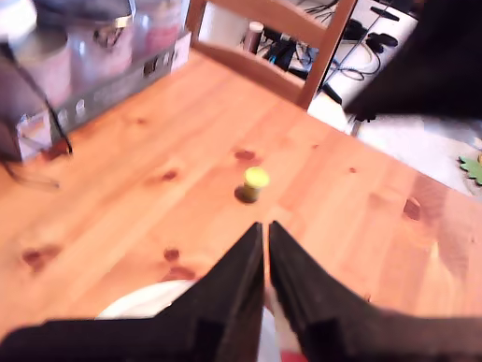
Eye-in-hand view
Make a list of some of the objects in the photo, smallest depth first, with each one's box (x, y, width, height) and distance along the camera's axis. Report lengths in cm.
1. white plate: [98, 280, 182, 82], 37.6 cm
2. small yellow cylinder: [241, 167, 29, 35], 49.8 cm
3. yellow round object: [245, 167, 25, 22], 49.9 cm

